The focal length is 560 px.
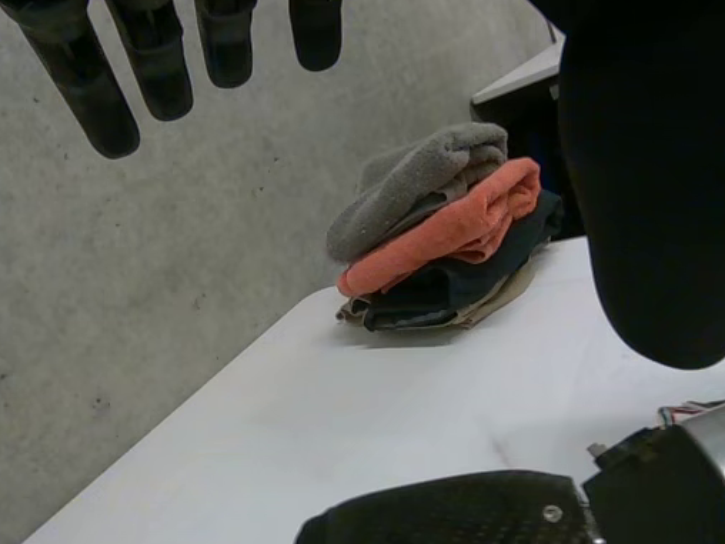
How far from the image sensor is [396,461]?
466mm

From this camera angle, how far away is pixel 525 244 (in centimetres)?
64.6

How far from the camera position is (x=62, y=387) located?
658 mm

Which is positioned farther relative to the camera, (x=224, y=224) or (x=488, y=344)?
(x=224, y=224)

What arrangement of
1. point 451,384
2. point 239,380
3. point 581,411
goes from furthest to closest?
1. point 239,380
2. point 451,384
3. point 581,411

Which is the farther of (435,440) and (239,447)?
(239,447)

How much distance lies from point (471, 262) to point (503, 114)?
4.737 feet

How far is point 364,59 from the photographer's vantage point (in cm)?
130.7

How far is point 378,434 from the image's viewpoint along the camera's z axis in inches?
20.09

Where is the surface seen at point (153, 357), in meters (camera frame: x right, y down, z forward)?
(-0.290, 0.119, 0.762)

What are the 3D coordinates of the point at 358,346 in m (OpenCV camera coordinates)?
(-0.005, 0.094, 0.710)

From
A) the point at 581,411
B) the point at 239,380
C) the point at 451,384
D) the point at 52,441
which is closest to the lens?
the point at 581,411

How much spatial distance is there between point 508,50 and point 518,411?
1928 millimetres

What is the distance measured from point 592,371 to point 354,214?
0.296m

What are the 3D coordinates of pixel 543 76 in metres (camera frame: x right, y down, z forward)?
(0.538, -0.585, 1.700)

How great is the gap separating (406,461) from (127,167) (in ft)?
1.873

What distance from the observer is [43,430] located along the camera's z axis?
633mm

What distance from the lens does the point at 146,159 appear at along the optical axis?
31.52 inches

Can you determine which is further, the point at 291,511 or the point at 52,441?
the point at 52,441

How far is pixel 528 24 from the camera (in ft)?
7.664

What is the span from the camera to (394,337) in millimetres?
689

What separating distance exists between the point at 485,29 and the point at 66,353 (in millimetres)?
1769

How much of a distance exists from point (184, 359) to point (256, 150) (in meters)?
0.392
